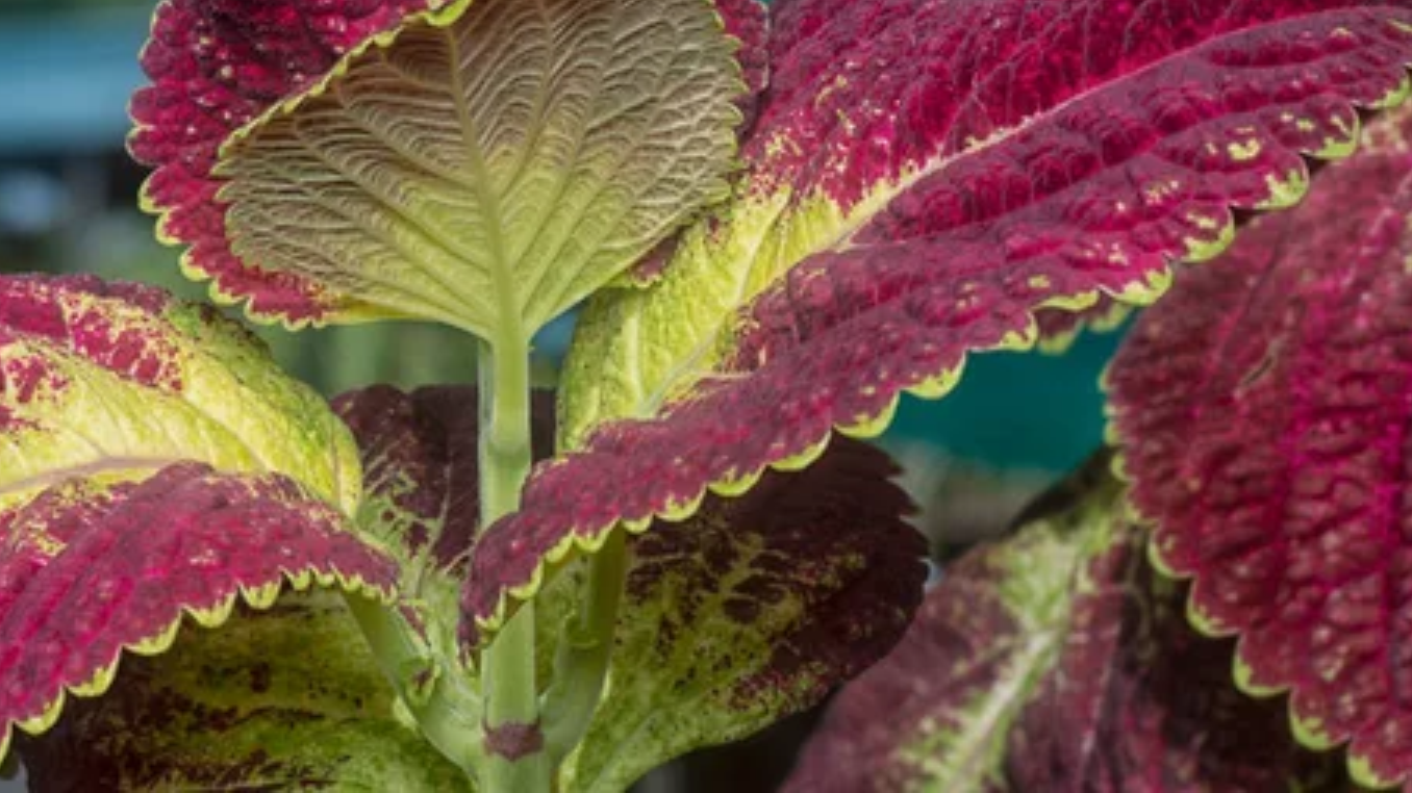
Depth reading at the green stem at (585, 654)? 32 centimeters
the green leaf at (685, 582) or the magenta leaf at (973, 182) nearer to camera the magenta leaf
